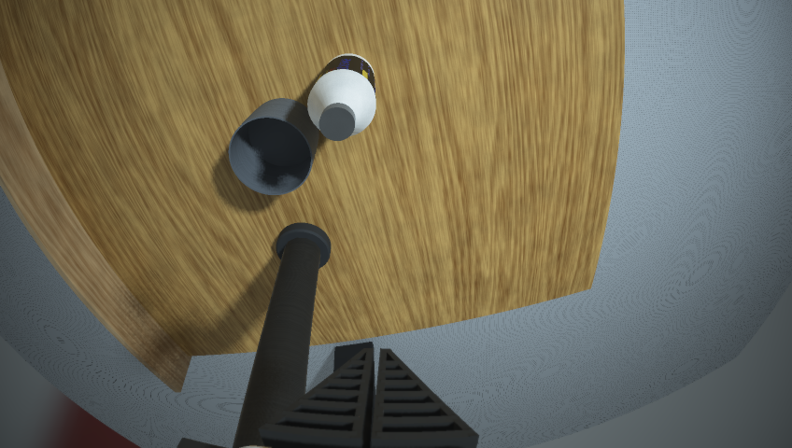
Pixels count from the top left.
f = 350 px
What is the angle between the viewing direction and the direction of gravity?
37 deg.
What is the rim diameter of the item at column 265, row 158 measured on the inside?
10 centimetres.
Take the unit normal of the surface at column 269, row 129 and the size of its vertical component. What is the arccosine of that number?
0 deg.
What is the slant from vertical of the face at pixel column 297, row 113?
1 deg.
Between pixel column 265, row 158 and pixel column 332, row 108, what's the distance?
23 centimetres.
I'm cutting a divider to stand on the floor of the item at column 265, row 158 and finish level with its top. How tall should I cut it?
7 centimetres.
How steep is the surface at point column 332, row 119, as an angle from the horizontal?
0 deg.
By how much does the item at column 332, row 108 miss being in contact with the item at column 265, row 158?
3 centimetres.
